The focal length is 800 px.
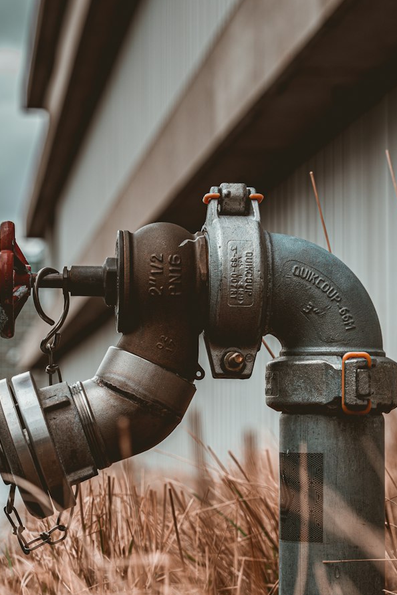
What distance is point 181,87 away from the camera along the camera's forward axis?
7.00 m

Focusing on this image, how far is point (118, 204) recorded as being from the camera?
9100 millimetres

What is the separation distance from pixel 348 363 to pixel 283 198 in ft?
13.0

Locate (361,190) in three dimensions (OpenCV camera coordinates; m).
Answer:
(0.83, -0.54, 4.07)

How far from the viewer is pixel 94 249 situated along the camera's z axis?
11.3 metres

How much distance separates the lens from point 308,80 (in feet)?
12.9

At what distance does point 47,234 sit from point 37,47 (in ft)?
23.2

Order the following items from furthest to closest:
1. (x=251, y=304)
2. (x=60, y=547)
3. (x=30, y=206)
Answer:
(x=30, y=206)
(x=60, y=547)
(x=251, y=304)

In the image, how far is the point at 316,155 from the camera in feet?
15.2

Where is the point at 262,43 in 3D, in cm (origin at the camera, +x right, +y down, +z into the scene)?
(33, -130, 415)

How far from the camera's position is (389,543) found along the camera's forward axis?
206cm

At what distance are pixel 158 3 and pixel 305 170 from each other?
3953mm

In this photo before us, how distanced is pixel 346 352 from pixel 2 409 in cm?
61

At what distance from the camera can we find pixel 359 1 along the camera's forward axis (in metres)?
3.17

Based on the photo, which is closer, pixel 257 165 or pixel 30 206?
pixel 257 165

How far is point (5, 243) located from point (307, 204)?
3622mm

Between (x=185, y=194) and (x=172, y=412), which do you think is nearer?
(x=172, y=412)

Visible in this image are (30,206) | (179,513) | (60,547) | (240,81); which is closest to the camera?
(60,547)

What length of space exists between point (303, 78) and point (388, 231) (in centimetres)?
86

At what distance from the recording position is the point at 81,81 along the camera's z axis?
12.5 meters

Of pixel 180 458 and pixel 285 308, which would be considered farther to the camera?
pixel 180 458

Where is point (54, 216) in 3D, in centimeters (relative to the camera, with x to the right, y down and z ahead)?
(-395, -220, 2203)

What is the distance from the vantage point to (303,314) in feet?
4.71
